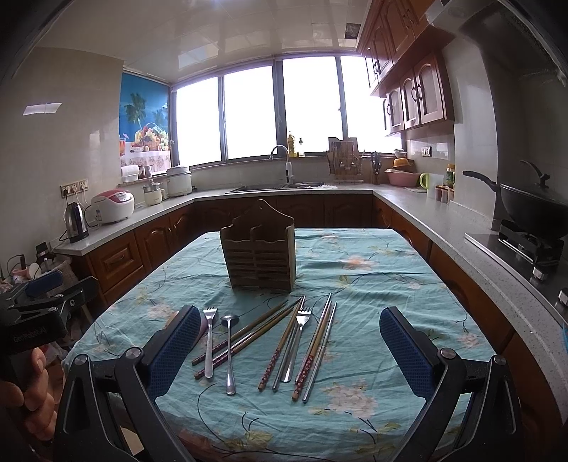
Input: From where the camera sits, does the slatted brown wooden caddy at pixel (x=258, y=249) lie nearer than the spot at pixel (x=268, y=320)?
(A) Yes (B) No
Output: B
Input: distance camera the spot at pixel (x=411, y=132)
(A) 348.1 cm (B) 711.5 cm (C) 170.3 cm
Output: C
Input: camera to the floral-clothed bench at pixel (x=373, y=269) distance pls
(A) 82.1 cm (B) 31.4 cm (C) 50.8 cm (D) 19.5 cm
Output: C
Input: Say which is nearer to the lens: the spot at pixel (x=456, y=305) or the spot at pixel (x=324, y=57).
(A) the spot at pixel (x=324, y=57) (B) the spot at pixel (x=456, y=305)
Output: B
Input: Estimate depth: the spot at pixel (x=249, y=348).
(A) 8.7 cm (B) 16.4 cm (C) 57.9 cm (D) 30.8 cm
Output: D
